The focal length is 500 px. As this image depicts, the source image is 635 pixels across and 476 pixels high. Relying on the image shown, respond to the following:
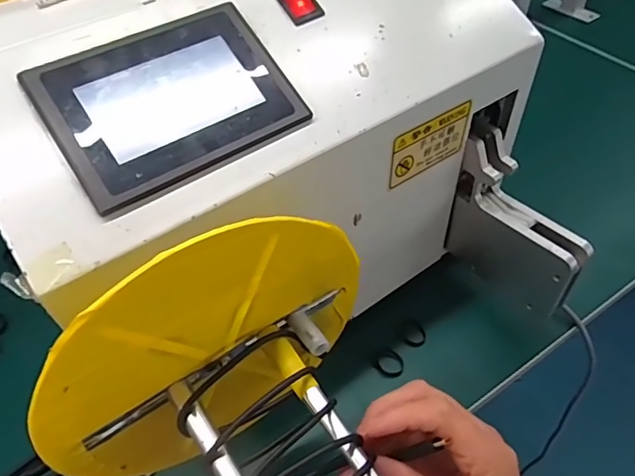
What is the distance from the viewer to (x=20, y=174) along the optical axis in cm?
26.6

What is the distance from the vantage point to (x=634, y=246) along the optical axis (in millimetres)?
859

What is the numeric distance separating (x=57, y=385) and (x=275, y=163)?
162mm

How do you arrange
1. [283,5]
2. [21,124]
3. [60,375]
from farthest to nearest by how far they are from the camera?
[283,5] → [21,124] → [60,375]

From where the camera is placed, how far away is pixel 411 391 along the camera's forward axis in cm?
27.4

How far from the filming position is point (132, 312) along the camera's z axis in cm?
23.0

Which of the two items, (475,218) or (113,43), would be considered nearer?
(113,43)

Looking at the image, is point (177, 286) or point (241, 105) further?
point (241, 105)

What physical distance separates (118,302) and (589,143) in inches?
32.92

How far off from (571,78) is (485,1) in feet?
1.76

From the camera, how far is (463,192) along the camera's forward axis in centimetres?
44.8

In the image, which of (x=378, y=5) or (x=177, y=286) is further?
(x=378, y=5)

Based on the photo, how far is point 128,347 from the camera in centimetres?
24.2

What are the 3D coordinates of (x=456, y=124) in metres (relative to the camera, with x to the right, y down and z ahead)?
(0.108, -0.088, 0.386)

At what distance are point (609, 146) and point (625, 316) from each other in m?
0.75

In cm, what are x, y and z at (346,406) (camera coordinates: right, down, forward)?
(2.6, 15.2, 44.9)

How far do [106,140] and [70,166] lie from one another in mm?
24

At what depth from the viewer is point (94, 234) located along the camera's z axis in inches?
10.44

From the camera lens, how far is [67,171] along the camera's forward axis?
0.893 ft

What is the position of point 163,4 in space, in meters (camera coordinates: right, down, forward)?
(-0.098, -0.150, 0.321)

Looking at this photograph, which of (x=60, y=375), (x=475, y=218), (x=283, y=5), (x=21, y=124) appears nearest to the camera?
(x=60, y=375)

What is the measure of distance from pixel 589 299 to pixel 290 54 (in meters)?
0.88

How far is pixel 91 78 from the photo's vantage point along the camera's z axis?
29.0 centimetres
